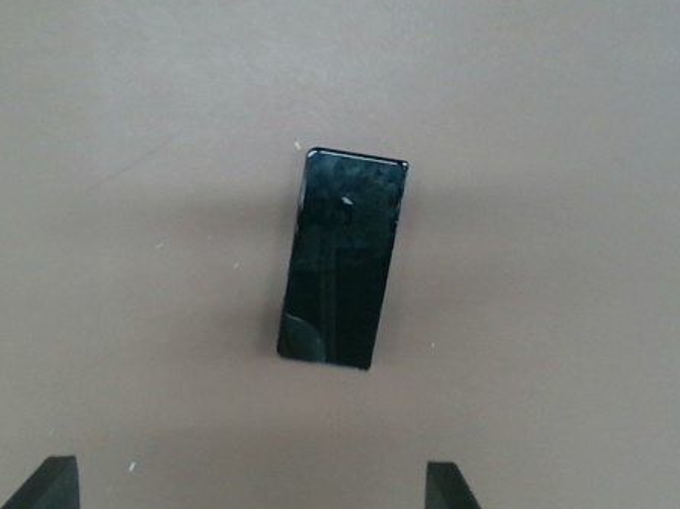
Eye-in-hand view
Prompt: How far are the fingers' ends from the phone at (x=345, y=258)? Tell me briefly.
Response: About 271 millimetres from the phone at (x=345, y=258).

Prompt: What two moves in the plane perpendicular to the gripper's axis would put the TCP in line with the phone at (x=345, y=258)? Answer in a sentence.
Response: Shift 48 millimetres to the right and 30 millimetres up.

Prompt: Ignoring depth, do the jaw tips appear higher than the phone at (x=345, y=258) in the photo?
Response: No.

